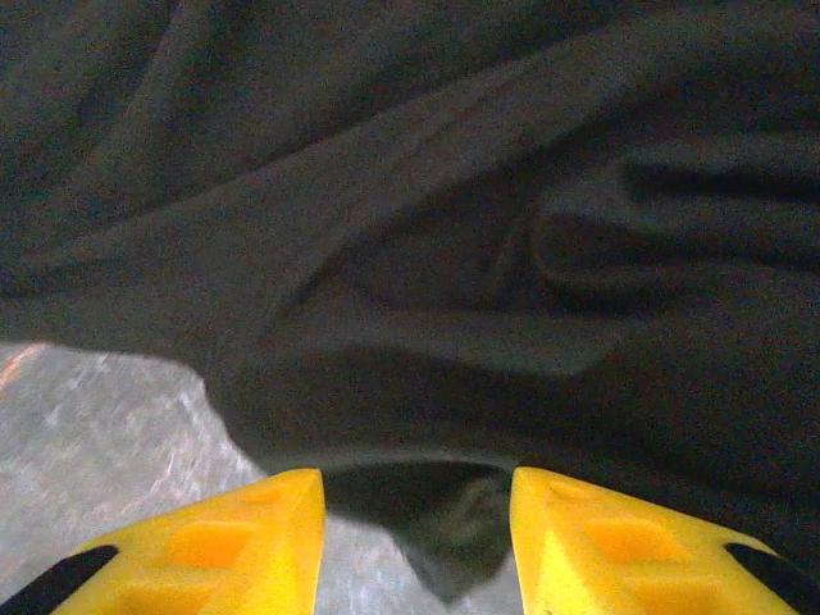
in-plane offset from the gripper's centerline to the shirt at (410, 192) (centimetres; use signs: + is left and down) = (0, -5)
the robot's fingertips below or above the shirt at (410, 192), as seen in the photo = below
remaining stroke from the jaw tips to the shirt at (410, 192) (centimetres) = 4
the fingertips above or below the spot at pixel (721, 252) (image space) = below
